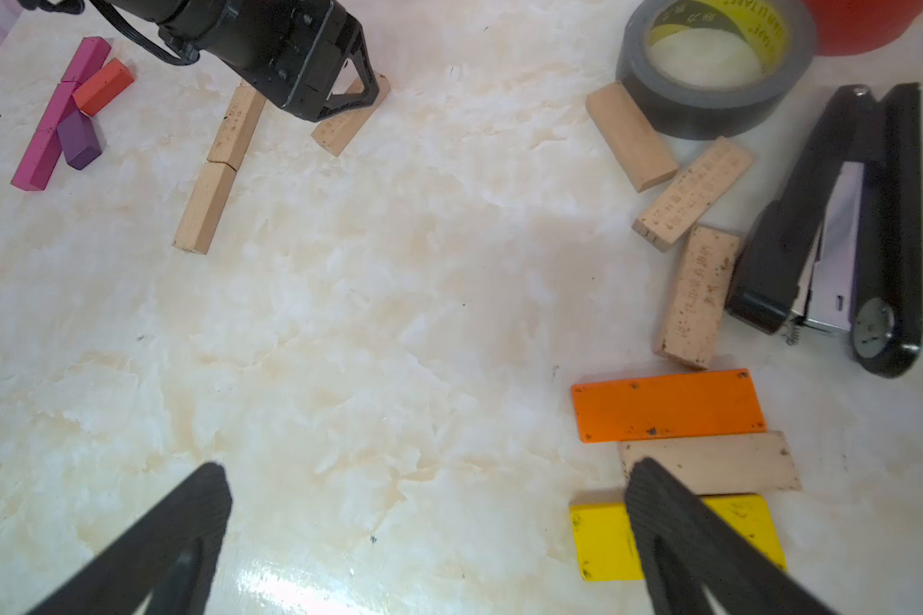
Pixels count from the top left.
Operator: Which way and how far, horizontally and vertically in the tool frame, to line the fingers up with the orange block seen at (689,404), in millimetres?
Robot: 141 millimetres to the right, 75 millimetres down
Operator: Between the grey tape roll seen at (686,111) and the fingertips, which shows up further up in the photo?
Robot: the grey tape roll seen at (686,111)
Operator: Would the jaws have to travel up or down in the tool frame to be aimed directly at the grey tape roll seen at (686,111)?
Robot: up
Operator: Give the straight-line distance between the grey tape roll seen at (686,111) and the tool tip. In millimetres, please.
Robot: 271 millimetres
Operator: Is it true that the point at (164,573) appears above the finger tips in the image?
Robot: no
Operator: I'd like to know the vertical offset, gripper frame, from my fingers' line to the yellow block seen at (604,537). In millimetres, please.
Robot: 122 millimetres down
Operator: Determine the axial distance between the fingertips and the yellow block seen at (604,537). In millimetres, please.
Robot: 61 millimetres
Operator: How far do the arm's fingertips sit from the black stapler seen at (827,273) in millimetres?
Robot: 244 millimetres
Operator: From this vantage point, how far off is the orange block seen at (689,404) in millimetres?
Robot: 215 millimetres
